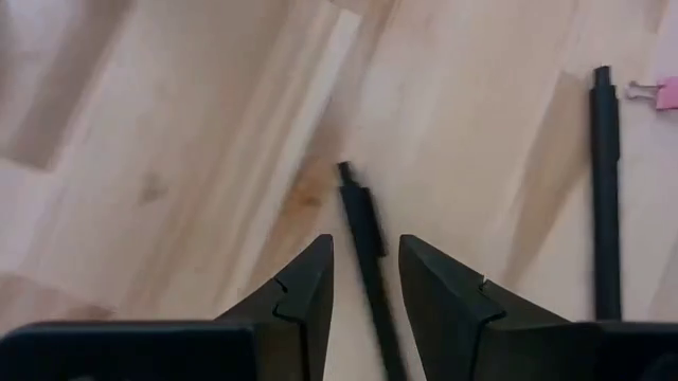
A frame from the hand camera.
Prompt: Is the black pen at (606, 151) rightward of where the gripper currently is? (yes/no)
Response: yes

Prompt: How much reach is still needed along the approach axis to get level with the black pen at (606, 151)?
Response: 2.1 in

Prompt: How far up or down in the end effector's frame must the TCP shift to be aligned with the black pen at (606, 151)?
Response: 0.8 in up

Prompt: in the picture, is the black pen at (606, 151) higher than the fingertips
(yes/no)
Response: yes

